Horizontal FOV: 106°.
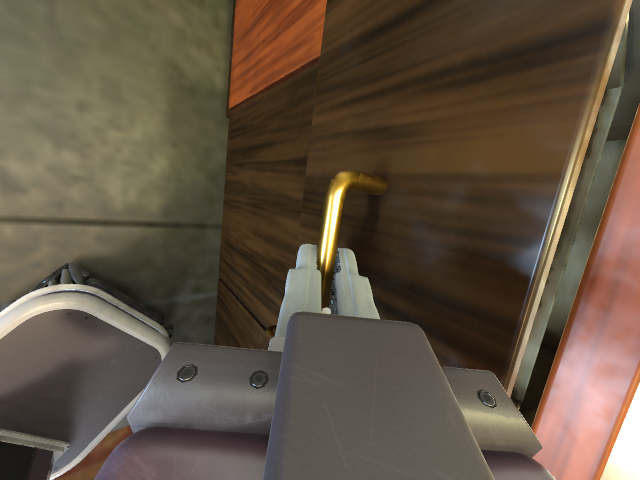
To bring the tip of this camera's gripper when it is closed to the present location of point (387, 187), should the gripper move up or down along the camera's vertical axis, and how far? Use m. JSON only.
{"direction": "up", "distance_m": 0.050}

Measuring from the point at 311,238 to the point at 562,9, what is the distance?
183 millimetres

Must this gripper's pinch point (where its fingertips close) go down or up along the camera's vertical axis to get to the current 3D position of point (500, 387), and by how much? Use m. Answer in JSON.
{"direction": "down", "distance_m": 0.026}

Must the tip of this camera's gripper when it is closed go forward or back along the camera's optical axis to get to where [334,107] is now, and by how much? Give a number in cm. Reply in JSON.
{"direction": "forward", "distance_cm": 3.6}

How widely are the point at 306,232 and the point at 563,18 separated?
0.186 metres

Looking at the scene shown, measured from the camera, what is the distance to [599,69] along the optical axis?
0.086 meters

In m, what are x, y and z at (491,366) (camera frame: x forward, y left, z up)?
(0.111, -0.079, -0.059)

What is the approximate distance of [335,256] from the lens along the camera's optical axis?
0.462 feet

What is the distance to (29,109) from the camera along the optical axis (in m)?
0.629

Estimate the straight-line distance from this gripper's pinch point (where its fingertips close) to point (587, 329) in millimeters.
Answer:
199

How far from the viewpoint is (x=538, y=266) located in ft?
0.325

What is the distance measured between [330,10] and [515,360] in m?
0.269

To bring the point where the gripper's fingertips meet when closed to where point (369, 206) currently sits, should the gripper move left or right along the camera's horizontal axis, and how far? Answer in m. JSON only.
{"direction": "right", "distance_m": 0.031}

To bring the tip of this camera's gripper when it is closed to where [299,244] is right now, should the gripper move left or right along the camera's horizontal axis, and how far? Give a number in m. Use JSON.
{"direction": "left", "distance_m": 0.023}

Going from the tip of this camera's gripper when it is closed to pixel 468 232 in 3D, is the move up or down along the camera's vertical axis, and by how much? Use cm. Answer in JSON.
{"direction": "up", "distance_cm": 2.0}

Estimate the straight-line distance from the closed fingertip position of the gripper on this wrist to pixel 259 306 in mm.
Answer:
537

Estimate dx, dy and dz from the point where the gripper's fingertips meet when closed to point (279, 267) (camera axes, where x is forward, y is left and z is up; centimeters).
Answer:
(40.3, 9.7, -4.8)

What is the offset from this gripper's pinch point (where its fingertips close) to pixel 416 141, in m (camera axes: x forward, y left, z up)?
(-0.018, -0.053, 0.073)

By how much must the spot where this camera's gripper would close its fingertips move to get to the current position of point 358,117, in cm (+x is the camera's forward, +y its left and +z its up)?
(1.7, -2.5, 10.4)

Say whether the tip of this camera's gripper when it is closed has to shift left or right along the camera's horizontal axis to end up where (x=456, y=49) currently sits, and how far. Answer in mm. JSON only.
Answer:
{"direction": "right", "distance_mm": 67}
